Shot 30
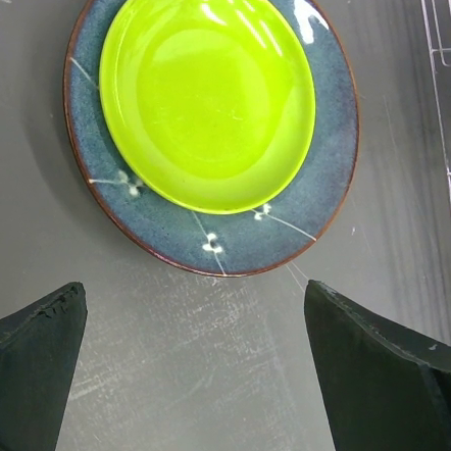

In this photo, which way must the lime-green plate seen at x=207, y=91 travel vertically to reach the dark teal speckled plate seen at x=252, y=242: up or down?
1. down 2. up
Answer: 1
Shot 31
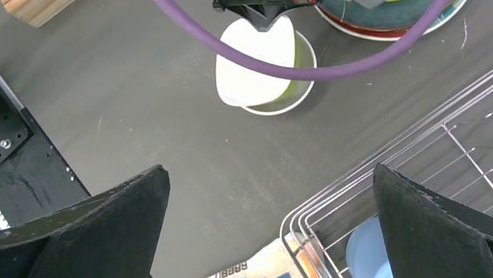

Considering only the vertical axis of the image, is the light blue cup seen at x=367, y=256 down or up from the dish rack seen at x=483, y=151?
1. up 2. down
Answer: 2
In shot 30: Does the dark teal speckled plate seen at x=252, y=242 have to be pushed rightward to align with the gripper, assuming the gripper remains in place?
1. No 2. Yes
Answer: 1
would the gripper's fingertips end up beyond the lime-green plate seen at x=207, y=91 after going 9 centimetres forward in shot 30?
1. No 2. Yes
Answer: 1
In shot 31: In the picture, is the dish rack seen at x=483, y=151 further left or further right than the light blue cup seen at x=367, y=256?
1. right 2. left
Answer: 1
